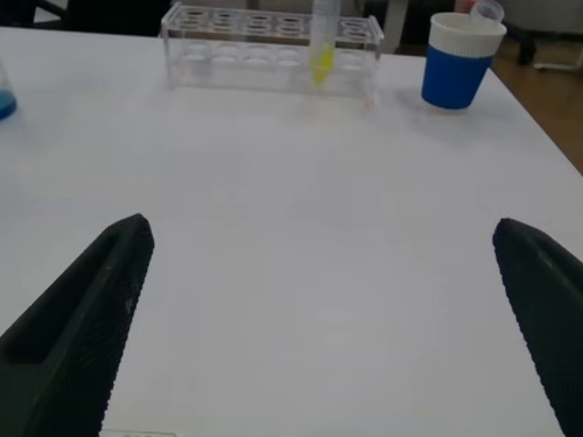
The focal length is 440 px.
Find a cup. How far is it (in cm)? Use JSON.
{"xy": [464, 36], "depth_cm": 45.1}
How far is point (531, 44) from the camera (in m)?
2.670
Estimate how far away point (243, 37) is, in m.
0.525
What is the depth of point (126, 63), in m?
0.556
